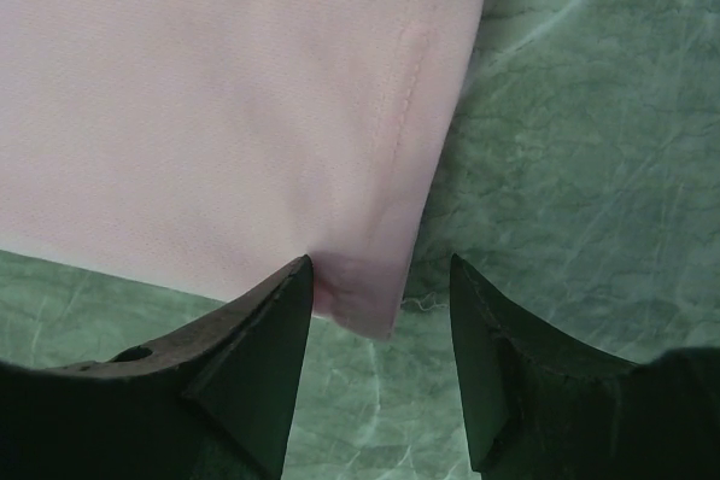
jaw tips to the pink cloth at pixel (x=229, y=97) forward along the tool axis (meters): 0.032
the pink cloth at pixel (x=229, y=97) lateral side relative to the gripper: left
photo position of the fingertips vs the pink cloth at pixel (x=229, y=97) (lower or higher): lower
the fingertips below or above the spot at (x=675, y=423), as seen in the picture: above
